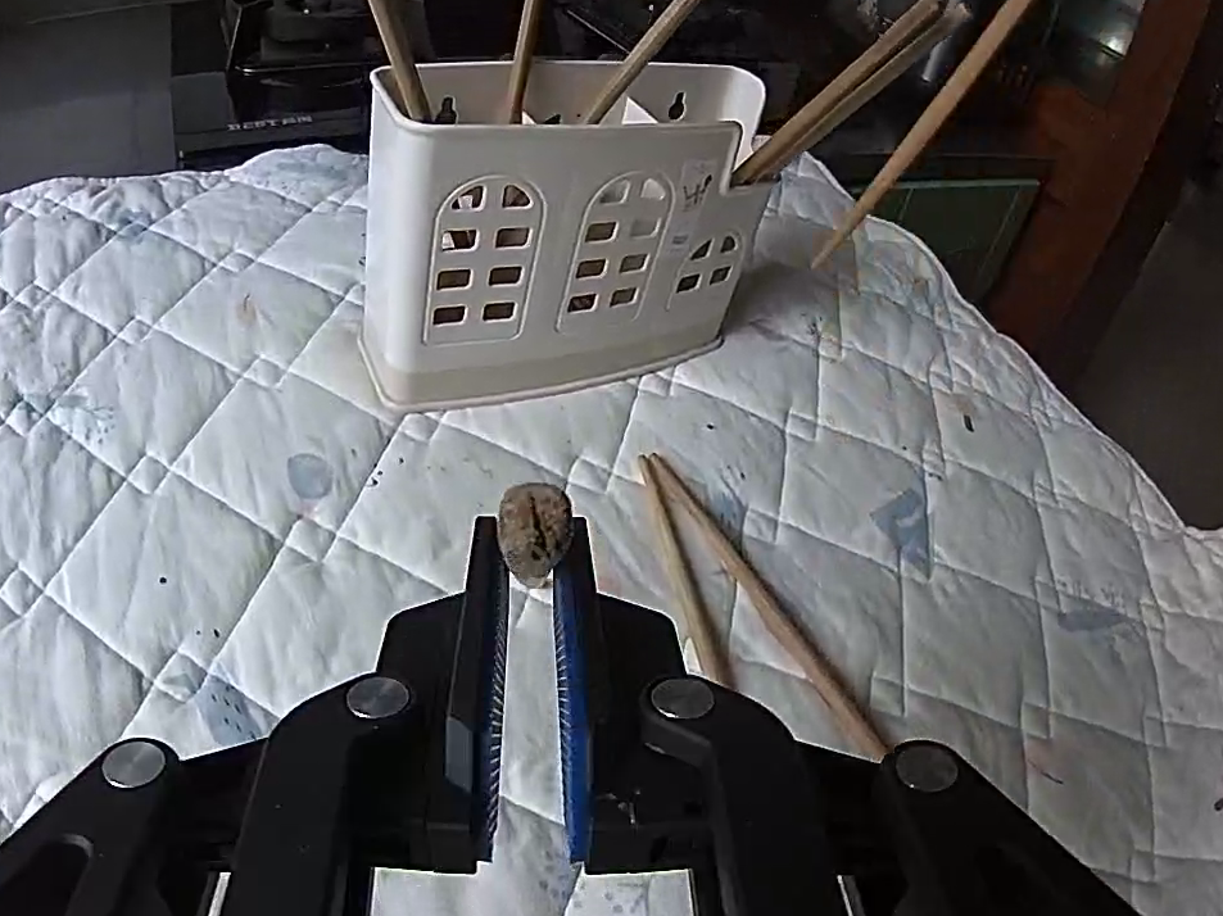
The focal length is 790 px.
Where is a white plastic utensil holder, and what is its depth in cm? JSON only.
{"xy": [542, 255], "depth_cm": 33.0}
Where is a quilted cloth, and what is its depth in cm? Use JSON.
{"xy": [114, 486], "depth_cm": 29.9}
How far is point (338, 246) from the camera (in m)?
0.45
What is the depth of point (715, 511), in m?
0.34
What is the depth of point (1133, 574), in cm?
33.3
